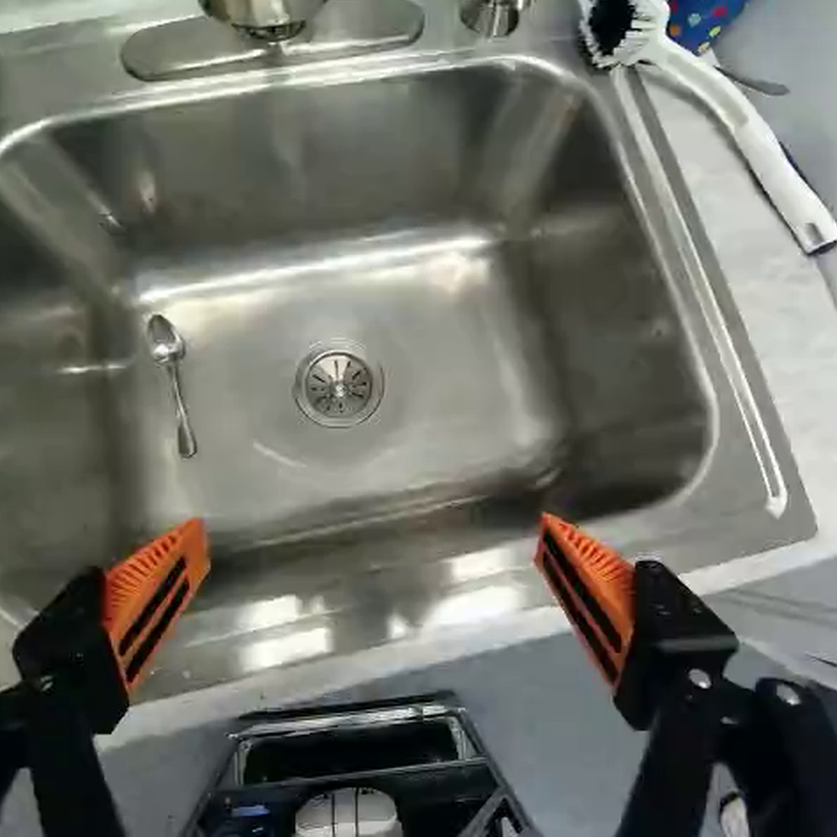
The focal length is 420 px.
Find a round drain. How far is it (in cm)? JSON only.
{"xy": [337, 384], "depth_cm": 53.4}
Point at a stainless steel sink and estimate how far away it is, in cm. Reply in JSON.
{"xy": [459, 360], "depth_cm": 54.0}
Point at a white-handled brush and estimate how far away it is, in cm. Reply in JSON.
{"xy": [752, 145], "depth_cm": 34.9}
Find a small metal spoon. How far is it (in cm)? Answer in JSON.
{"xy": [174, 381], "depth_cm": 51.7}
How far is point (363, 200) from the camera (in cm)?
49.5
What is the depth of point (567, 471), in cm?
47.1
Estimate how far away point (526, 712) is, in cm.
100.1
